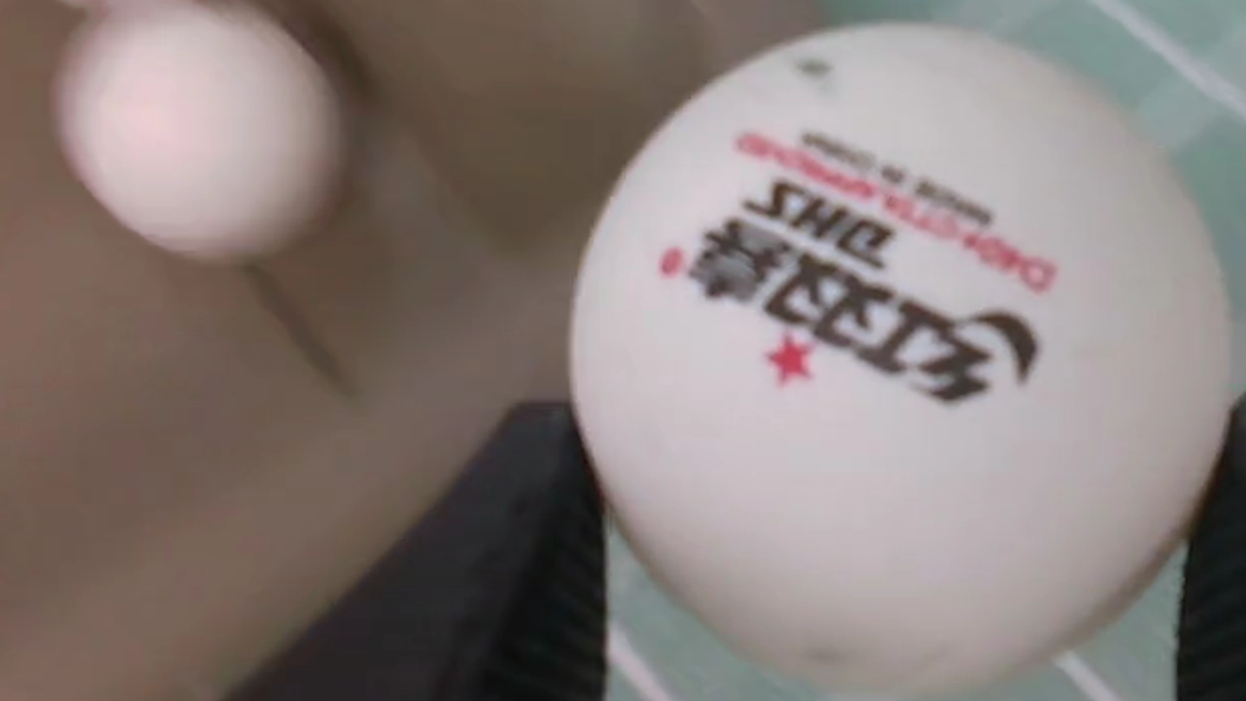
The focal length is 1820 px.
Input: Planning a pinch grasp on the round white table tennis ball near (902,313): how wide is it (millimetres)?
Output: 38 millimeters.
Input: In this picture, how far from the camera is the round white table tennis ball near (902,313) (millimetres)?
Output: 96 millimeters.
